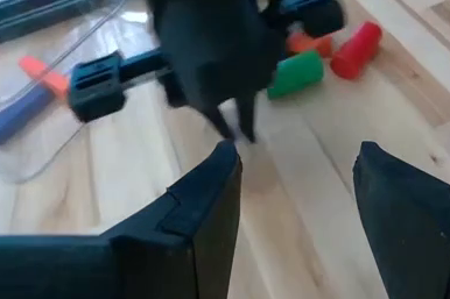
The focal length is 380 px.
1. gripper aperture needed for the red cylinder @ (357, 51)? Tell me briefly.
1.1 inches wide.
2. Estimate the physical length of the red cylinder @ (357, 51) from the picture. Tell me briefly.
2.6 inches end to end.
3. what is distance between the green cylinder @ (300, 69) and the red cylinder @ (357, 51)
Tell me briefly.
roughly 2.3 inches
